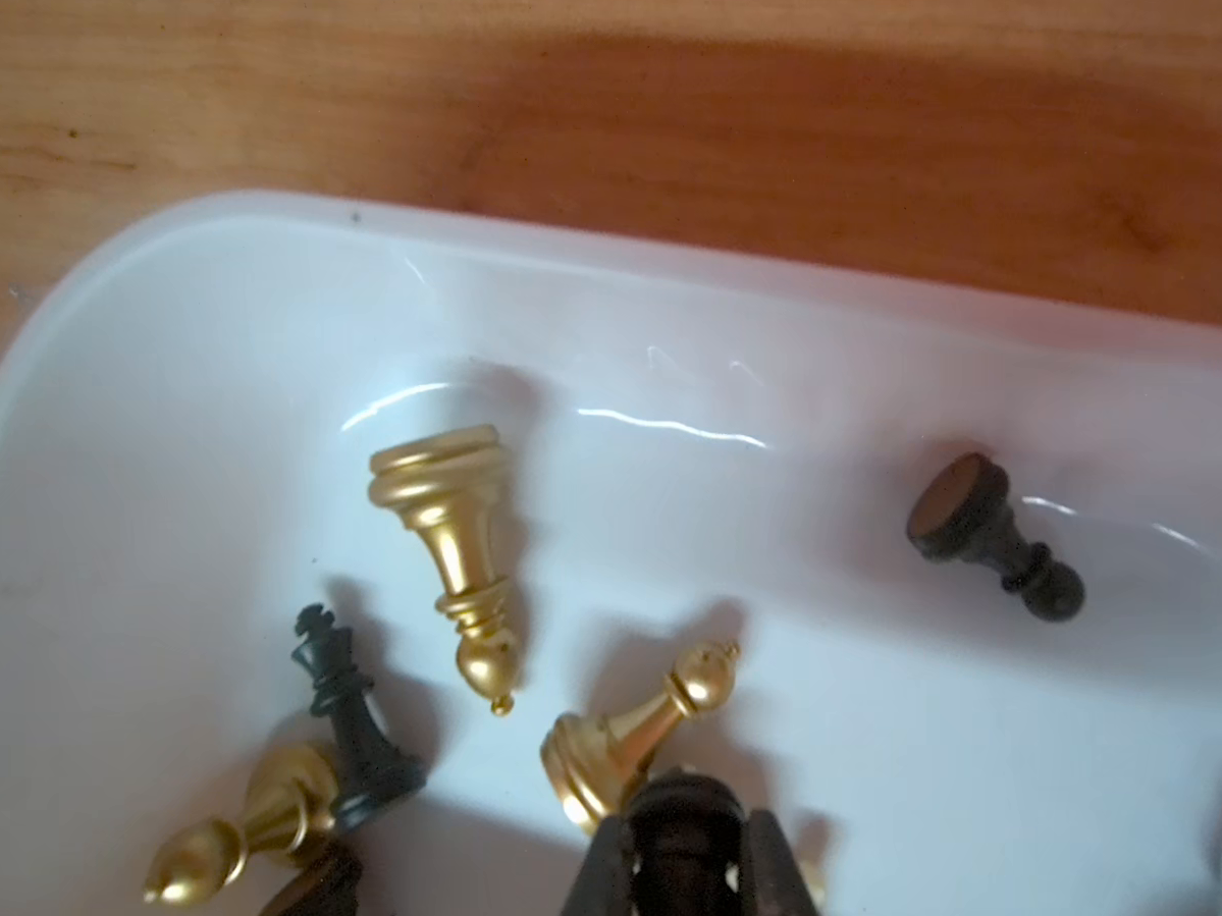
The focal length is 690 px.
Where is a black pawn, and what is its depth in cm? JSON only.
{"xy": [959, 520], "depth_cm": 12.3}
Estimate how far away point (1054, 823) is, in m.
0.132
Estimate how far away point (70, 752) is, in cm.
12.6
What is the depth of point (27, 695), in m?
0.118
